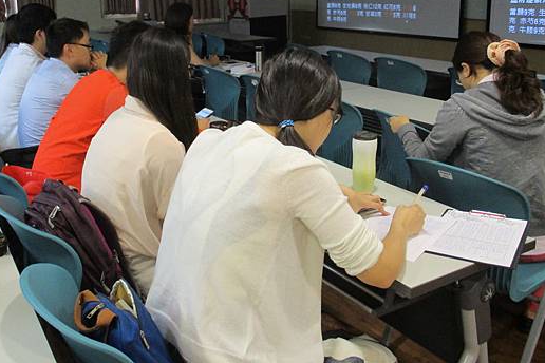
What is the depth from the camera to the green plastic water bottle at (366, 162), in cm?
198.9
